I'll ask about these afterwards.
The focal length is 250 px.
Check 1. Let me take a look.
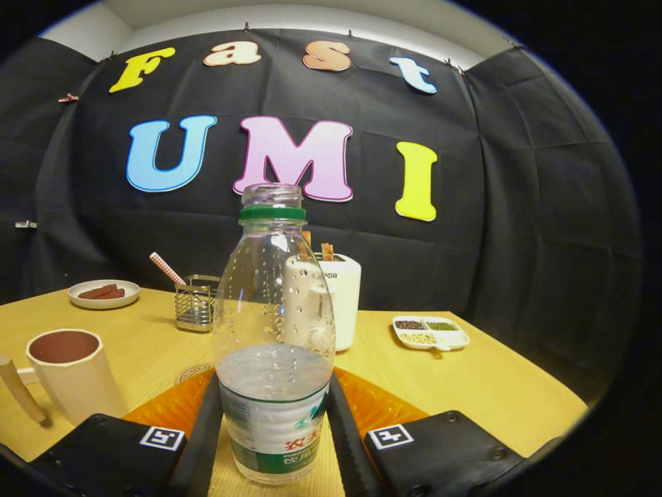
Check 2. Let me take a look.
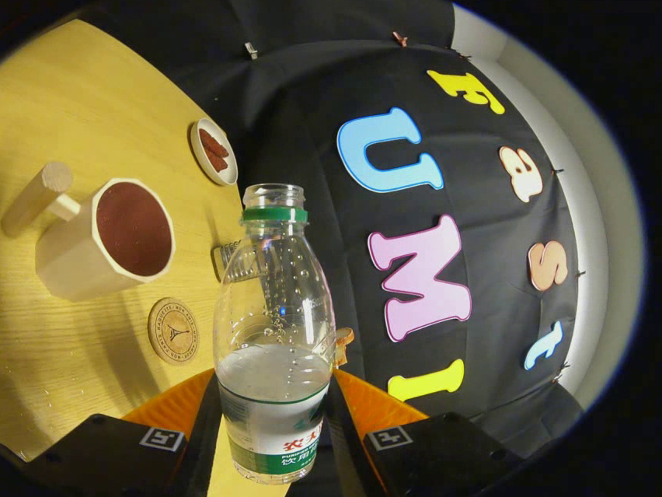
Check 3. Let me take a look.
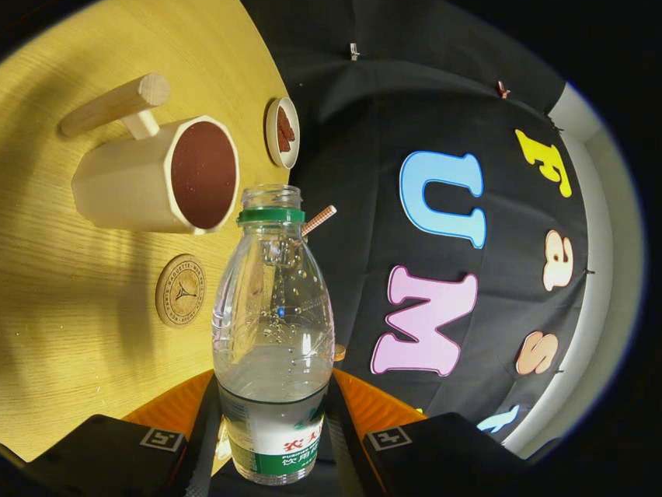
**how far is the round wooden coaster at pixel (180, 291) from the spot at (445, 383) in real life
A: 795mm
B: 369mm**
A

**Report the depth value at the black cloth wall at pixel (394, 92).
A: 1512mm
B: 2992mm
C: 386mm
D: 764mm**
D

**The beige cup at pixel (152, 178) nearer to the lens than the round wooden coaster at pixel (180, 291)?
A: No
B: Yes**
B

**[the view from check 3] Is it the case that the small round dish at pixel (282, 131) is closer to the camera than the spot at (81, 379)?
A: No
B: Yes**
A

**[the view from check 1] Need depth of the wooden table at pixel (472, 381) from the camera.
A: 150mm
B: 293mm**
B

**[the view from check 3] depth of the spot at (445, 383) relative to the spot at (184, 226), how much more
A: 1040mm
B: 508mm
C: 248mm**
B

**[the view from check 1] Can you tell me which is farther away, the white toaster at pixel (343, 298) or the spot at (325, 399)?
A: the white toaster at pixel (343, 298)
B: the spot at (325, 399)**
A

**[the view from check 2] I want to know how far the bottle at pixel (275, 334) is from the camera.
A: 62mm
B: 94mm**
B

